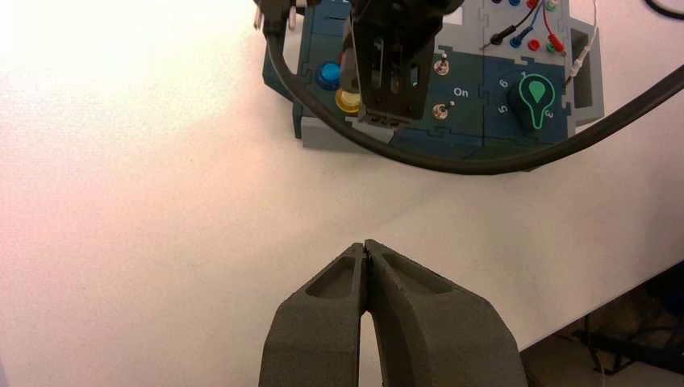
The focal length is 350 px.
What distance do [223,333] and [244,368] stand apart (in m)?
0.047

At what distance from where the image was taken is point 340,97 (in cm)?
36.9

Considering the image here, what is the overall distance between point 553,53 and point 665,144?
0.258 metres

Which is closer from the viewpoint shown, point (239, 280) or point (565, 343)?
point (239, 280)

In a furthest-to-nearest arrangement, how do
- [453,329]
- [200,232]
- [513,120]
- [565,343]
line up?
1. [565,343]
2. [200,232]
3. [513,120]
4. [453,329]

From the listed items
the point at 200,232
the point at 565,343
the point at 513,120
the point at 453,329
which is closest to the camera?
the point at 453,329

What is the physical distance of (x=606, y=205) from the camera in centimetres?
47.6

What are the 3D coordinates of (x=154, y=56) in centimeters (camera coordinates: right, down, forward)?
(-24.5, -18.3, 45.4)

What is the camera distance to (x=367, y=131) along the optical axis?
1.218 ft

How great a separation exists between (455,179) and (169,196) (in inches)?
14.23

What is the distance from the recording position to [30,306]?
38.9 centimetres

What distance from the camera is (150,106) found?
44.2 cm

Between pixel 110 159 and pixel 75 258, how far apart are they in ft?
0.404

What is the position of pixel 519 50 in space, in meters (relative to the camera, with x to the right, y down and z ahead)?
(0.207, -0.171, 0.404)

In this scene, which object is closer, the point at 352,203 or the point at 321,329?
the point at 321,329

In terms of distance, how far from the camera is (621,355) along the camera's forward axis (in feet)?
2.261

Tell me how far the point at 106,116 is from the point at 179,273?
219 mm

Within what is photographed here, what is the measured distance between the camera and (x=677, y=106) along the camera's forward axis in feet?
1.690

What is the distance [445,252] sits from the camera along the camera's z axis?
0.443 meters

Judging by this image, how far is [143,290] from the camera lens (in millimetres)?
403

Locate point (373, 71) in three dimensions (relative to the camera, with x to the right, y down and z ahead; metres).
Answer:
(0.021, -0.084, 0.234)

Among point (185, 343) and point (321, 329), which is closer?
point (321, 329)

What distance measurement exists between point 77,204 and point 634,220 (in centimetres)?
72.1
